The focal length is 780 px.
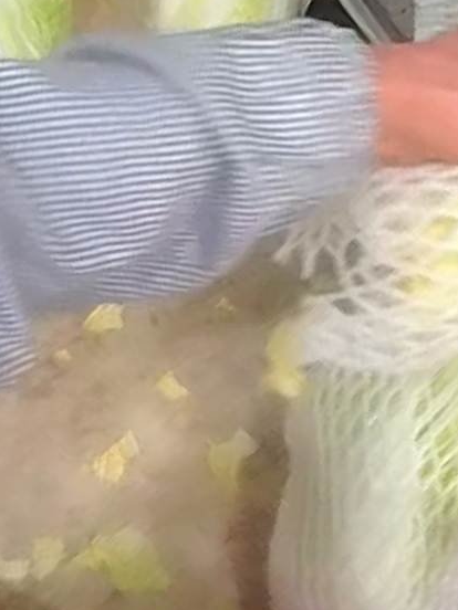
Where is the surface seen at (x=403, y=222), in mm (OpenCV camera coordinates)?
(71, -33, 318)

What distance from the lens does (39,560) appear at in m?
0.486

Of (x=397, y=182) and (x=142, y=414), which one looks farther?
(x=142, y=414)

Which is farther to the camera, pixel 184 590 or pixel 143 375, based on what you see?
pixel 143 375

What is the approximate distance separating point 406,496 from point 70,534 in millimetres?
218

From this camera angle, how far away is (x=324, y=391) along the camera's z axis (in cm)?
44.6

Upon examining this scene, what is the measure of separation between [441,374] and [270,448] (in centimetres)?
13.8

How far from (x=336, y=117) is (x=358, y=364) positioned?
0.113 m

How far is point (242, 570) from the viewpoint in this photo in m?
0.481

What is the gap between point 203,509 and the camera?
1.637 ft

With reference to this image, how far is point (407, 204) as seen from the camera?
31.7cm

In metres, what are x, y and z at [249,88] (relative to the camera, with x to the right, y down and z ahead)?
(0.008, -0.081, 0.294)

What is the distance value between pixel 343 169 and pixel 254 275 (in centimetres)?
25.7

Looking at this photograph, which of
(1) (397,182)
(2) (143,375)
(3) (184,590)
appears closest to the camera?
(1) (397,182)

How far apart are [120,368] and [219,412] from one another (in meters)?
0.075

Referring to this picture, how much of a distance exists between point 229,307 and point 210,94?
26.6 cm

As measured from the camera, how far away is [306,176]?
0.985ft

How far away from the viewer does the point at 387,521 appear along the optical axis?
15.72 inches

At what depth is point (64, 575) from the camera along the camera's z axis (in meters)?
0.482

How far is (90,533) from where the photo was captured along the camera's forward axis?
49.1cm

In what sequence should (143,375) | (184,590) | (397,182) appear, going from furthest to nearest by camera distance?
(143,375)
(184,590)
(397,182)

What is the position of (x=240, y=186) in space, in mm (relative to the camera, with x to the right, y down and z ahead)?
(4, -45, 297)
